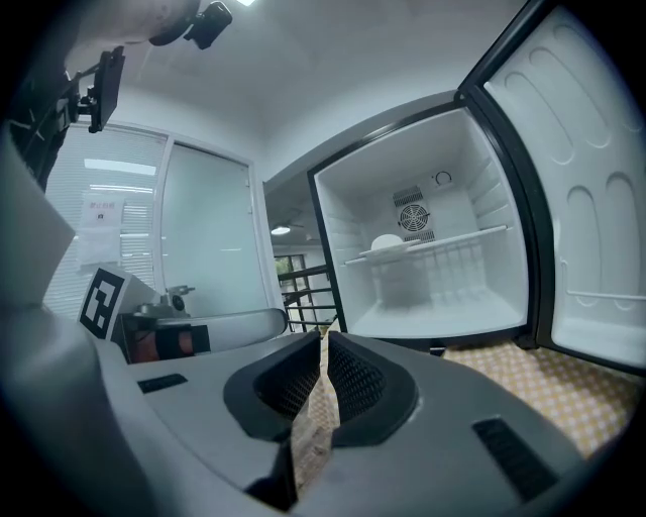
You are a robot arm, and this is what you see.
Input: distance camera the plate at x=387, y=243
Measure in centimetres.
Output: 32.5 cm
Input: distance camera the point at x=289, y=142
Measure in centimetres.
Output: 148.3 cm
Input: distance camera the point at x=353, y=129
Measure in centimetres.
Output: 113.4 cm
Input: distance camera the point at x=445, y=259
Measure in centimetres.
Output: 36.9 cm
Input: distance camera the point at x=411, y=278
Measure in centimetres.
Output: 43.2 cm
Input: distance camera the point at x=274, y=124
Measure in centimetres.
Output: 162.9 cm
